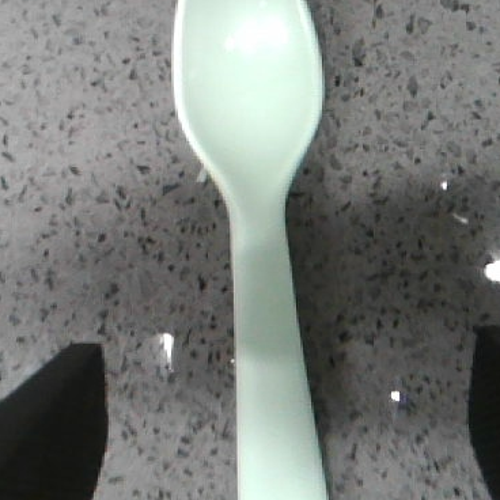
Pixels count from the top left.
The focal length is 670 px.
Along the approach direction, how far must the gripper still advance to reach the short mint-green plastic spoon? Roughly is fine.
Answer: 48 mm
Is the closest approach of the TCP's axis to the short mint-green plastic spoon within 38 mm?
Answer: no
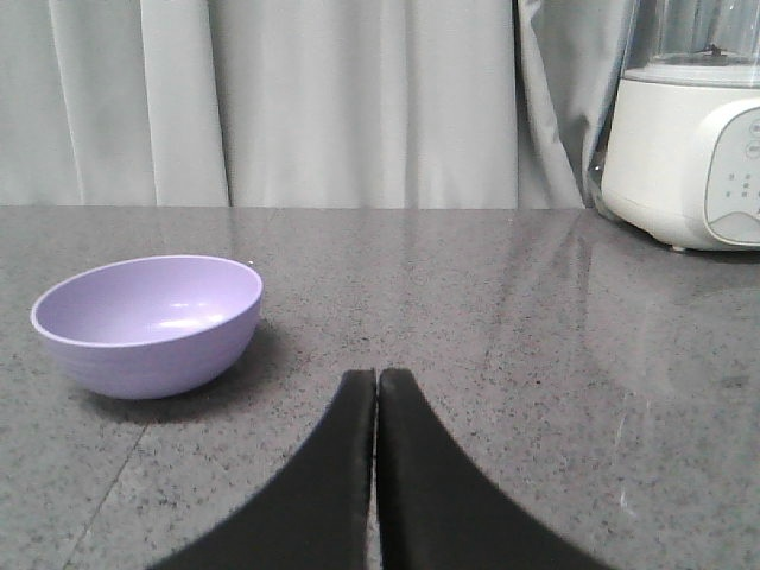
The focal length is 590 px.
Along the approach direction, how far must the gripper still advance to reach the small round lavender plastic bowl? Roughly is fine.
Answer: 272 mm
